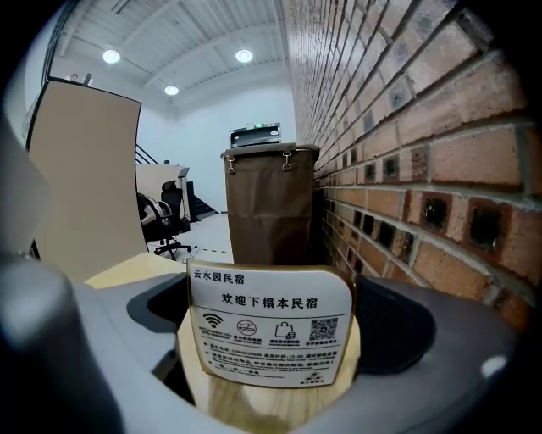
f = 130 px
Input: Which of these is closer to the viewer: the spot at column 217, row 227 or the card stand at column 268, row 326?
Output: The card stand at column 268, row 326.
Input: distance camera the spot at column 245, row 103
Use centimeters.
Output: 347.6cm.
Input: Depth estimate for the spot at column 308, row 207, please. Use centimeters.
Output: 46.8cm.
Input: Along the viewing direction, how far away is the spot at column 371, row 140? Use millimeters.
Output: 217mm.
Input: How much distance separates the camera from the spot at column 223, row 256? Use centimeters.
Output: 167.1cm.
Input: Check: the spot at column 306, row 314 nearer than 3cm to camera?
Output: No.
